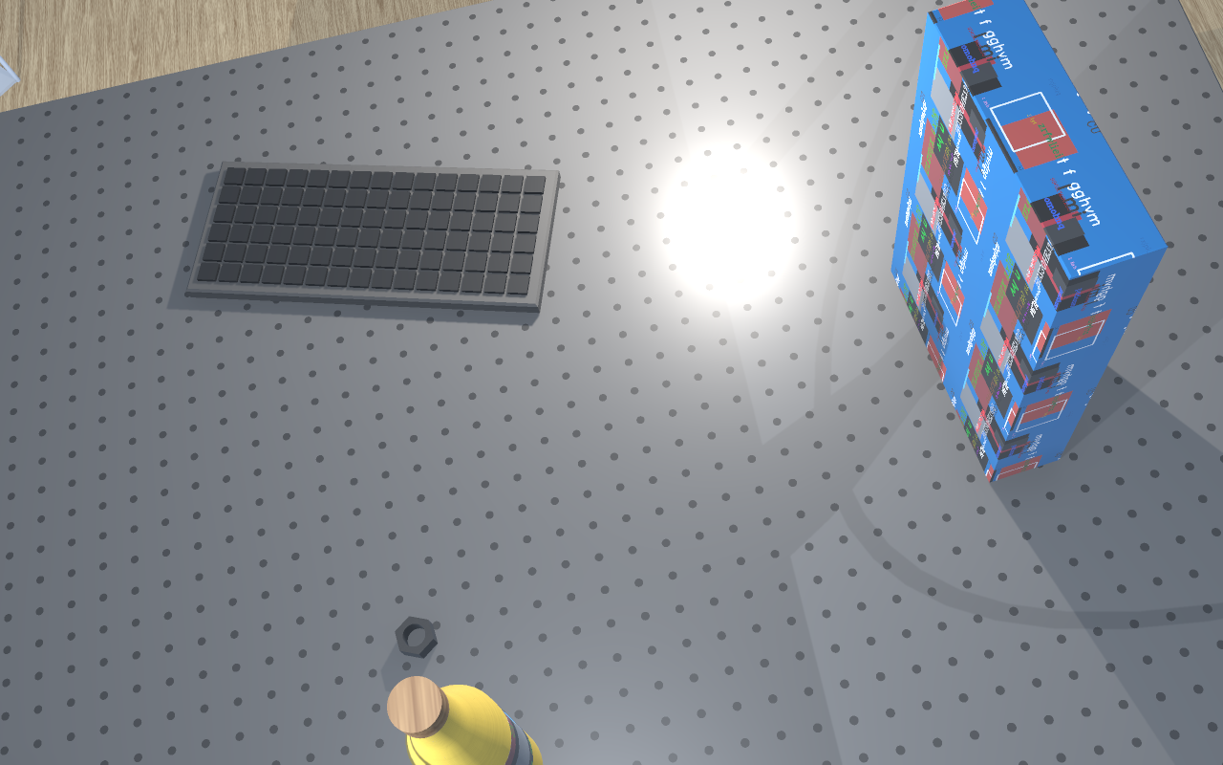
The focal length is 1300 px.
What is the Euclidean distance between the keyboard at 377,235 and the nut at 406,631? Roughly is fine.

335 mm

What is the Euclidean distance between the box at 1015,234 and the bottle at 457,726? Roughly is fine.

416 mm

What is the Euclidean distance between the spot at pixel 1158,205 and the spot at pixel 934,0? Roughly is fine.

267 mm

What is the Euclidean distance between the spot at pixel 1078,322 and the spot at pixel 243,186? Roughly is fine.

713 mm

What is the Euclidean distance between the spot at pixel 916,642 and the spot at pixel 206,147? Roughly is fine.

741 mm

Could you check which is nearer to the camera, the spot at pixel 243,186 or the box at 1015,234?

the box at 1015,234

